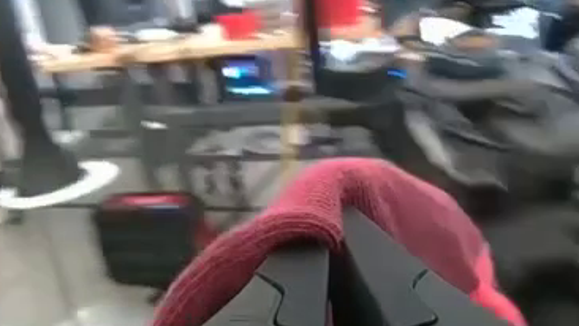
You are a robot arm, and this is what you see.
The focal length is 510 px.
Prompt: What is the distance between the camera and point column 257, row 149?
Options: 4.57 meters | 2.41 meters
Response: 2.41 meters

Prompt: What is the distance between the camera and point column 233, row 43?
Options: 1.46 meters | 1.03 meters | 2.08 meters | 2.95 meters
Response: 2.08 meters

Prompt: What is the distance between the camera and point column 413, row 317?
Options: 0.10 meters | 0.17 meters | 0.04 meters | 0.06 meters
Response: 0.06 meters

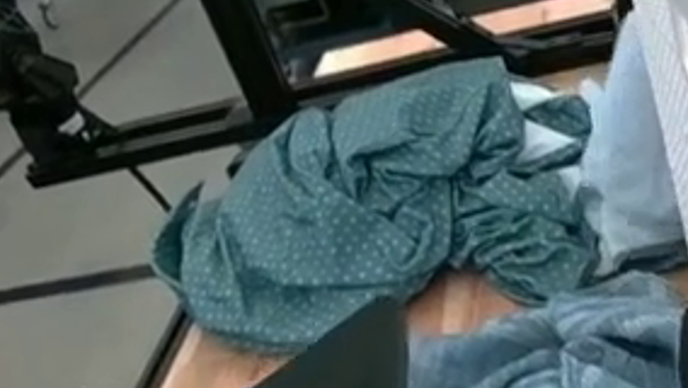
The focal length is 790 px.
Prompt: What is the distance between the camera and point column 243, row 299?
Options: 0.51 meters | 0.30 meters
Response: 0.51 meters

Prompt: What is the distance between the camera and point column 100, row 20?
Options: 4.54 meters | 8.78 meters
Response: 4.54 meters

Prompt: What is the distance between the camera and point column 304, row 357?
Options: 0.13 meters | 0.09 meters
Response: 0.09 meters

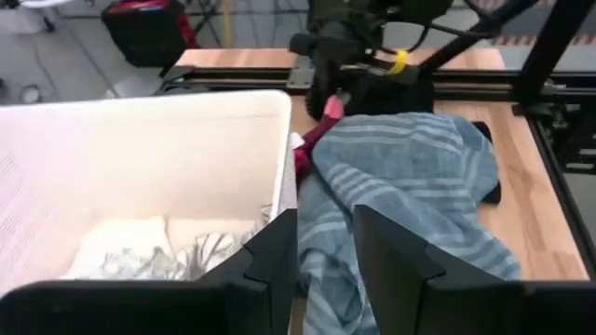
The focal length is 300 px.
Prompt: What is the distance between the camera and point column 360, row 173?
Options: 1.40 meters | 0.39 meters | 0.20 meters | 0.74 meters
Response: 0.39 meters

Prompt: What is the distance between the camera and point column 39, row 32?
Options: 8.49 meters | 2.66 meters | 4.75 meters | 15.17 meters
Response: 2.66 meters

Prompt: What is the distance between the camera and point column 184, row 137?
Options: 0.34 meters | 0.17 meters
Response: 0.34 meters

